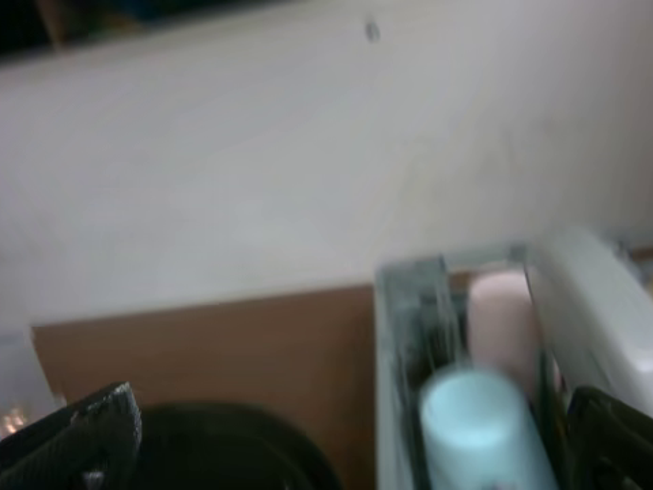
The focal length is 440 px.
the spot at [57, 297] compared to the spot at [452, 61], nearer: spot at [452, 61]
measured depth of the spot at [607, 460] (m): 0.077
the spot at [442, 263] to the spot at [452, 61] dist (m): 0.266
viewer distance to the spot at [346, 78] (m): 0.560
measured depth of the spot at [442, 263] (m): 0.443
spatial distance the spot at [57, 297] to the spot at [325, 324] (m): 0.469
